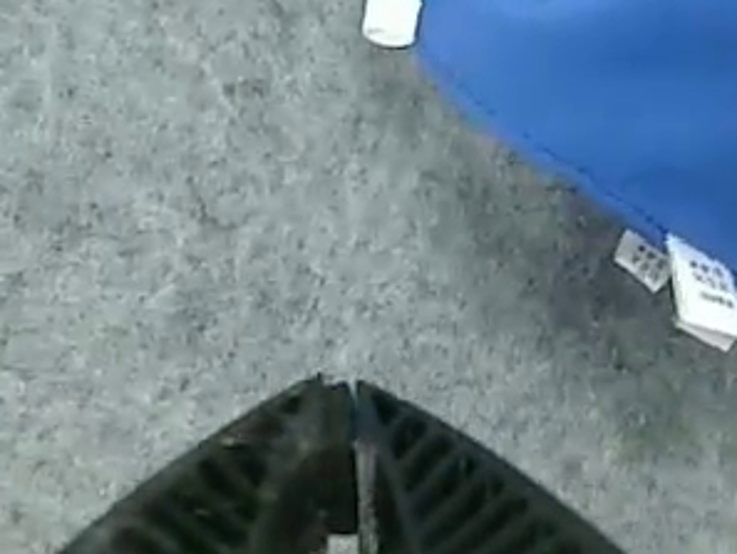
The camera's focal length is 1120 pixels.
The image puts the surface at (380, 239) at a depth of 10 in.
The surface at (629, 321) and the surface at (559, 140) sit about 3 in from each other.
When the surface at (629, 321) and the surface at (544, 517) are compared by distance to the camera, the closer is the surface at (544, 517).
